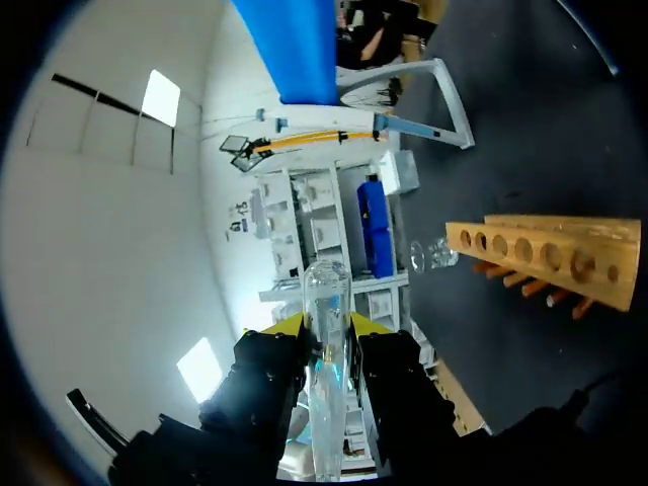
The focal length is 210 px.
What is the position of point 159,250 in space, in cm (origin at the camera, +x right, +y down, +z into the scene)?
(-159.3, 12.9, 155.2)

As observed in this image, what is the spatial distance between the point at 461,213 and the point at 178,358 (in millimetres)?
2389

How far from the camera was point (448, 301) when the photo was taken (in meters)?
0.414

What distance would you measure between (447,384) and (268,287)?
2.383 meters

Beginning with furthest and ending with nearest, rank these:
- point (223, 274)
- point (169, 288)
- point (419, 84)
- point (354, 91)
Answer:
point (223, 274) → point (354, 91) → point (169, 288) → point (419, 84)

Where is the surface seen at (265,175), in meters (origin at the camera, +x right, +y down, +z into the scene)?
(-0.569, -0.558, 1.835)

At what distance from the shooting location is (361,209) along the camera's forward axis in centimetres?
221.4

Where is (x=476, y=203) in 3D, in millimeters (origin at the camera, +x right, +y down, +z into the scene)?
(234, -54, 277)

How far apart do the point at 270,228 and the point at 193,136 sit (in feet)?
5.797

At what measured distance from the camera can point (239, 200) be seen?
2.378 m

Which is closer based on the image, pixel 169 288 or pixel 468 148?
pixel 468 148

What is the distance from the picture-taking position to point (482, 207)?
262mm

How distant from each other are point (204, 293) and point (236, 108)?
2376mm

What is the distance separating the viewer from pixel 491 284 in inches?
10.01

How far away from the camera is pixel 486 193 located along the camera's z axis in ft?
0.805

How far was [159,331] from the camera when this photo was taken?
1329 millimetres

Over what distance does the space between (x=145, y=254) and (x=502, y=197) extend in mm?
2176

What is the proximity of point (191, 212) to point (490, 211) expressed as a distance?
265.8cm

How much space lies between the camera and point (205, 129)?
7.520 ft

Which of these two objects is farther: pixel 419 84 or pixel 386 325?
pixel 386 325

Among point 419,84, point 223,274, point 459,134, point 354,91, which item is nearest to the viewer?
point 459,134

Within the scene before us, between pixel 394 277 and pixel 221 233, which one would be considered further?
pixel 221 233

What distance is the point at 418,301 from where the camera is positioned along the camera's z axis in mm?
617
